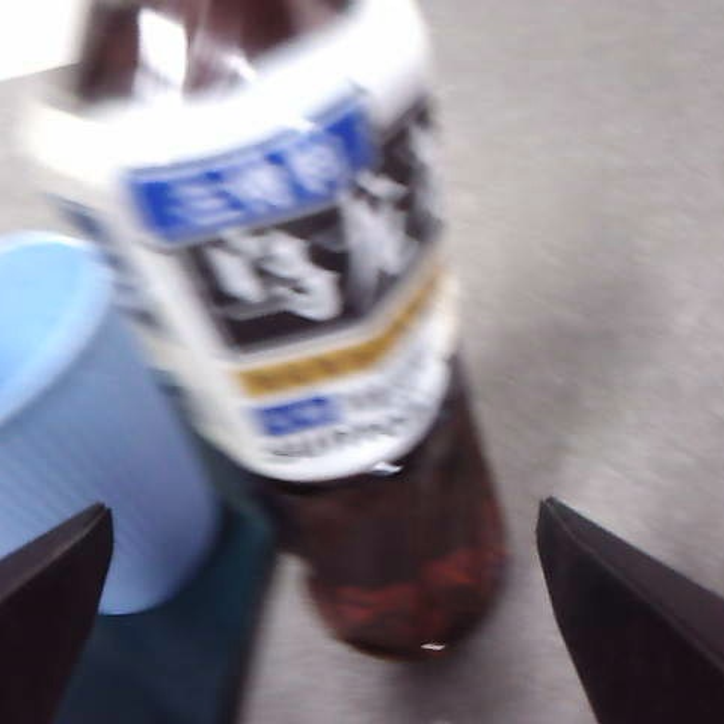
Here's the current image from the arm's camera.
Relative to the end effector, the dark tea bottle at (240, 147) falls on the left.
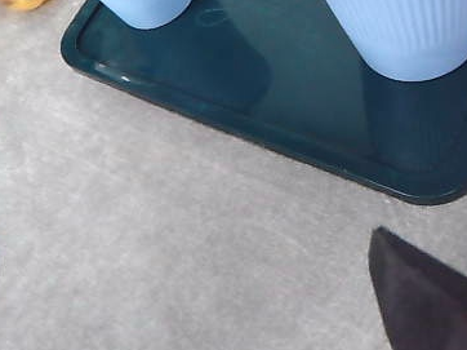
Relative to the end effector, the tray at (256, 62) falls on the right.
